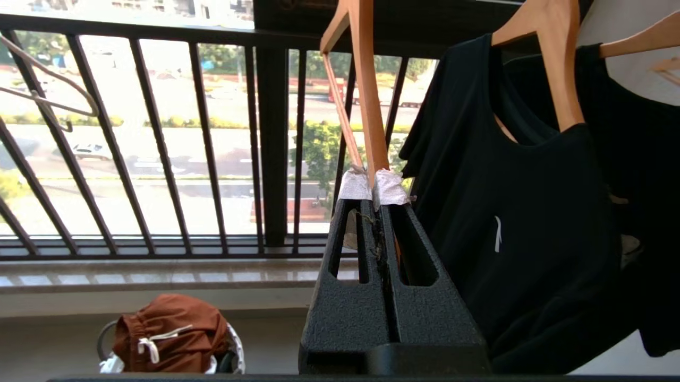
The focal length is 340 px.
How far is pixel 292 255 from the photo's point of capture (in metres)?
1.419

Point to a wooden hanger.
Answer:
(366, 90)

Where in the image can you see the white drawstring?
(150, 340)

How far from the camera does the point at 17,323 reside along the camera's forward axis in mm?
1358

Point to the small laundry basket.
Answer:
[234,354]
